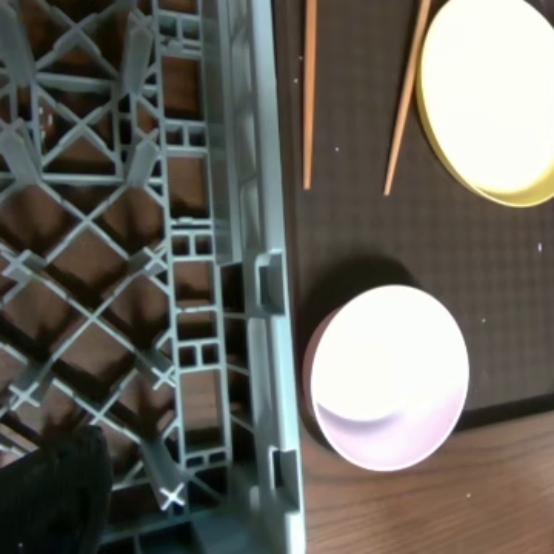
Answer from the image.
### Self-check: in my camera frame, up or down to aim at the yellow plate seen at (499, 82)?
up

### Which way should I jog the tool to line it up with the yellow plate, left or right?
right

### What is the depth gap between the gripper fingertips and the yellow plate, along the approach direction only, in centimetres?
39.2

